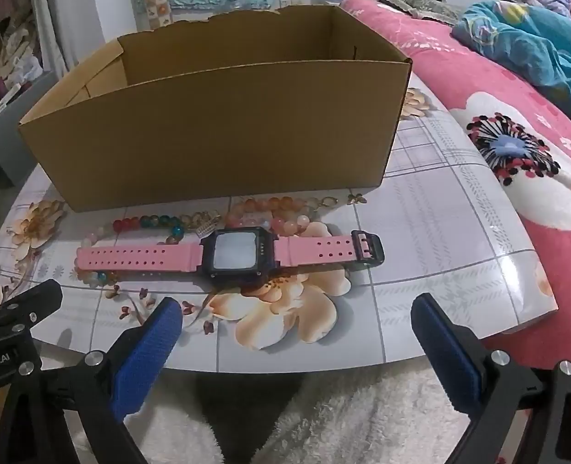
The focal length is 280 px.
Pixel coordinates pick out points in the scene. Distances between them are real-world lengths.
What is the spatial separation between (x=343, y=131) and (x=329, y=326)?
0.434ft

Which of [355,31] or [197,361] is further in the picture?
[355,31]

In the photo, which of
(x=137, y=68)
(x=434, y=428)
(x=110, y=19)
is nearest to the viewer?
(x=434, y=428)

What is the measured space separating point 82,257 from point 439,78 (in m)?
0.487

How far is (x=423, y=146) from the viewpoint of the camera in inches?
9.72

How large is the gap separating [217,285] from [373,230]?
0.393 feet

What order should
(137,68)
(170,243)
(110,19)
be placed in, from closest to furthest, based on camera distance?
(170,243)
(137,68)
(110,19)

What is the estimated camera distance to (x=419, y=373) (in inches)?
6.28

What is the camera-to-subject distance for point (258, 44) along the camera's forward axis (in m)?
0.313

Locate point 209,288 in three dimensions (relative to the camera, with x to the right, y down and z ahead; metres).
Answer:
(-0.052, 0.039, 0.185)

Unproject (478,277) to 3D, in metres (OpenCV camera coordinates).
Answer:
(0.138, 0.034, 0.166)

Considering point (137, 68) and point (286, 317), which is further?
point (137, 68)

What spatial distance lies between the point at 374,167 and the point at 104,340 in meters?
0.244

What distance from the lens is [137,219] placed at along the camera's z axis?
222 mm

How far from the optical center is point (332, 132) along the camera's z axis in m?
0.189

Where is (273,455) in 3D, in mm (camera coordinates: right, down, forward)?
(-11, 186, 180)

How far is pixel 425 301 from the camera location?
9.6 cm

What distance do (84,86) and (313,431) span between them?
0.396 metres

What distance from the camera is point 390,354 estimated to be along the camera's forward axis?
15.2cm

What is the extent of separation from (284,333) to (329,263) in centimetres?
5.5

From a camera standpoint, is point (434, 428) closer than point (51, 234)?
Yes

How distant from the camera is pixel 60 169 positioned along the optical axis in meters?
0.186

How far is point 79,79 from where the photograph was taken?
0.210m
